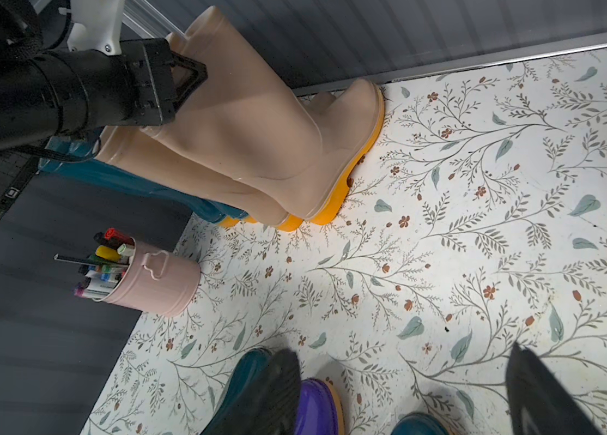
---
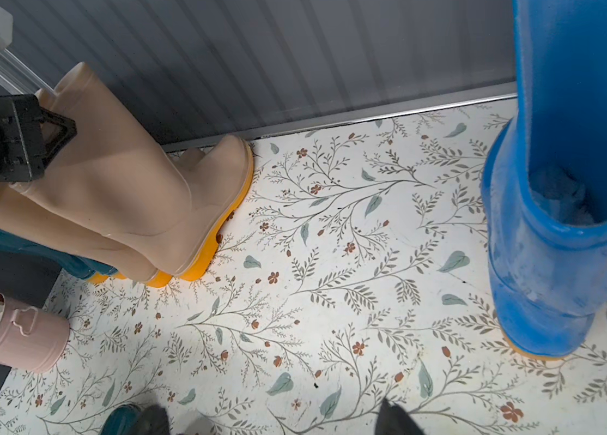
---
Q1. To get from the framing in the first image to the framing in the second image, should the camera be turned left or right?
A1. Right

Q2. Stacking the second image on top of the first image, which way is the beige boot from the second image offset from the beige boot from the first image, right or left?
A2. Left

